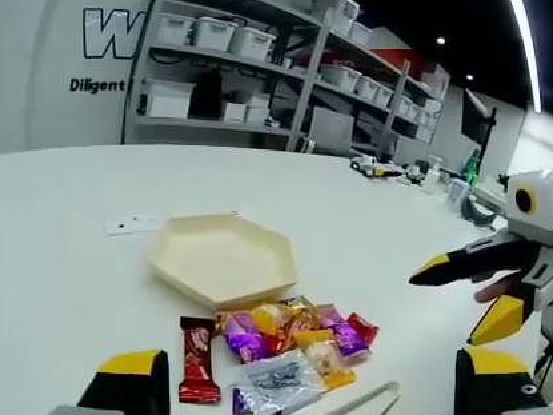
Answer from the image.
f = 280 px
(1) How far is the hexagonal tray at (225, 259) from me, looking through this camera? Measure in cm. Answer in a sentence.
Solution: Seen from the camera, the hexagonal tray at (225, 259) lies at a depth of 40.1cm.
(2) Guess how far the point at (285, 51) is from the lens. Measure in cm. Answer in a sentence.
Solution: Seen from the camera, the point at (285, 51) lies at a depth of 268.1cm.
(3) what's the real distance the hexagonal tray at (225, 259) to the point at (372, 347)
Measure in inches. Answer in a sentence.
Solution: The real-world distance between the hexagonal tray at (225, 259) and the point at (372, 347) is approximately 9.3in.
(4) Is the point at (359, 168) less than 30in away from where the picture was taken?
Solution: no
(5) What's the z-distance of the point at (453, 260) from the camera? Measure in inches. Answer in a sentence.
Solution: Looking through the camera, the point at (453, 260) is about 8.7in away.
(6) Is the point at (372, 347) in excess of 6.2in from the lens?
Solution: yes
